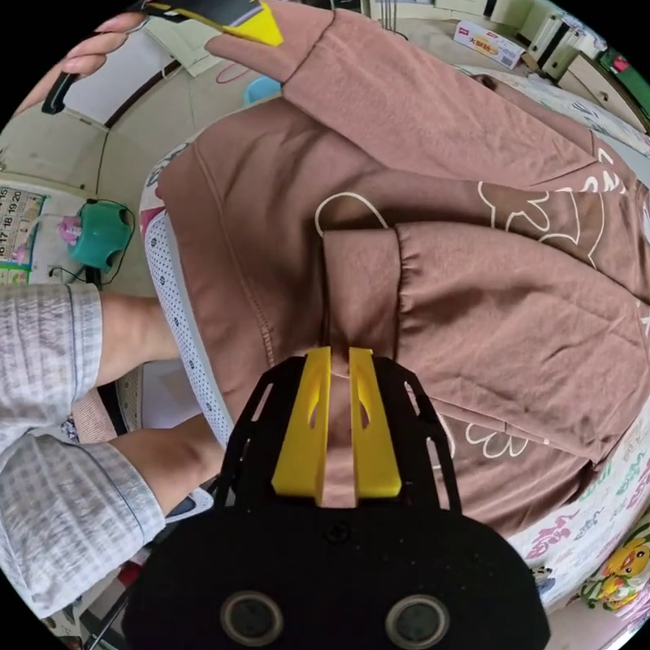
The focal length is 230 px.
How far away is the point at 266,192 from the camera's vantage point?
20.3cm

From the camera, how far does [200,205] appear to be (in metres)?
0.204

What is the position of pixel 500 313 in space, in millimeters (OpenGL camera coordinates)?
(159, 16, -172)

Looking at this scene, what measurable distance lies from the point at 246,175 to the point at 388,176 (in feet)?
0.450

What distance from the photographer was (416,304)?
0.178 metres

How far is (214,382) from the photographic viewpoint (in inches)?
9.03

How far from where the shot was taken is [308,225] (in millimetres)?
198

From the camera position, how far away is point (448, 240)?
16.9 cm

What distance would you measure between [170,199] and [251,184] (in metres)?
0.095

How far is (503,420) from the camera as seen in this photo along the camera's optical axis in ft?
0.581

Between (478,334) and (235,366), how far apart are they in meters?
0.223

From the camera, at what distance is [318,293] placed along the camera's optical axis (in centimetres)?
19.7

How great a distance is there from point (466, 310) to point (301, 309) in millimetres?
144

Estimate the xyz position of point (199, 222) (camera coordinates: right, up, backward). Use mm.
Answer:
(-128, 107, -207)

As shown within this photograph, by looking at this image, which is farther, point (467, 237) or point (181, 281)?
point (181, 281)

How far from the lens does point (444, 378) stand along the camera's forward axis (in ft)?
0.602

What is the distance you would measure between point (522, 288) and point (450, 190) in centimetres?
11.7

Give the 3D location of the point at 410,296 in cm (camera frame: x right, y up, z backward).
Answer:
(6.8, 2.4, -17.6)

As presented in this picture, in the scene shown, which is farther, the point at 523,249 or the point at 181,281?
the point at 181,281

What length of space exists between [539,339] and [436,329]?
130mm
